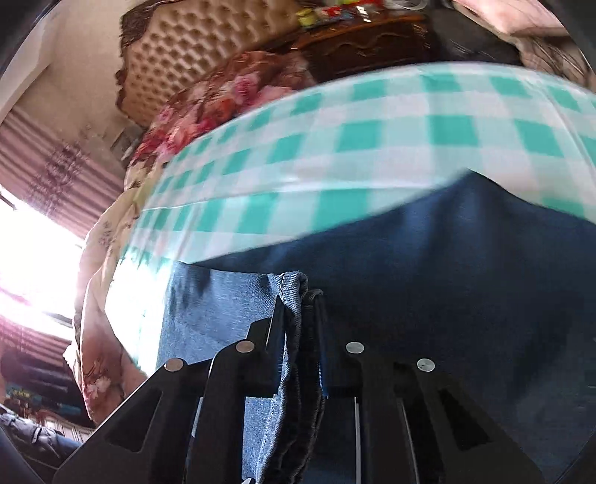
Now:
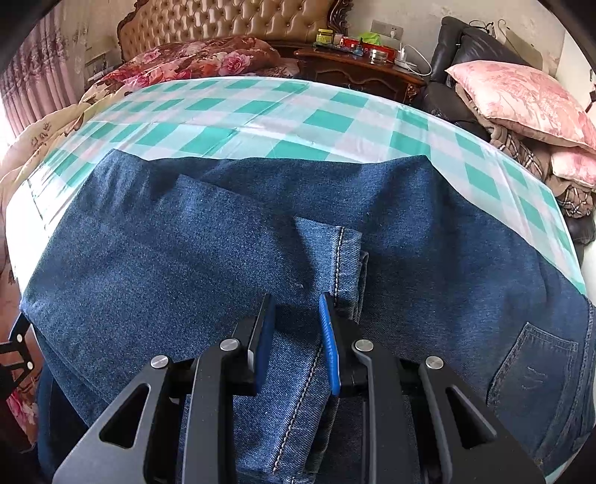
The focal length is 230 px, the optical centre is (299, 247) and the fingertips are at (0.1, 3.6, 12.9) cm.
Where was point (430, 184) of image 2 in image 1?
[484, 205]
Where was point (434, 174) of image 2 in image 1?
[486, 188]
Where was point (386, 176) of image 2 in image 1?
[433, 215]
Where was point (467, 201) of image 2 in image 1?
[529, 203]
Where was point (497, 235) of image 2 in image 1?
[566, 235]
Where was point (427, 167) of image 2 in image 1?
[476, 186]
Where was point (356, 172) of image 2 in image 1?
[401, 220]
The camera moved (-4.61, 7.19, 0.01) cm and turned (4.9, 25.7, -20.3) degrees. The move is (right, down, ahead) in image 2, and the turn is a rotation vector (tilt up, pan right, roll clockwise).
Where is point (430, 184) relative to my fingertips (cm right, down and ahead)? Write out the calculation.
In image 1: (484, 205)
Lens distortion: too large to triangulate
Estimated depth ≈ 16.2 cm
Right of the camera ≈ 10.8 cm
Down from the camera ≈ -5.1 cm
Offset = (right, down, depth) - fingertips = (10.8, -5.1, 16.2) - (0.1, 3.6, 12.9) = (10.7, -8.7, 3.3) cm
Between the fingers? no
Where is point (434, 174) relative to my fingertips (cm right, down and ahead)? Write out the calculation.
In image 1: (486, 188)
Lens distortion: too large to triangulate
Estimated depth ≈ 16.7 cm
Right of the camera ≈ 11.7 cm
Down from the camera ≈ -6.3 cm
Offset = (right, down, depth) - fingertips = (11.7, -6.3, 16.7) - (0.1, 3.6, 12.9) = (11.6, -9.9, 3.8) cm
Between the fingers? no
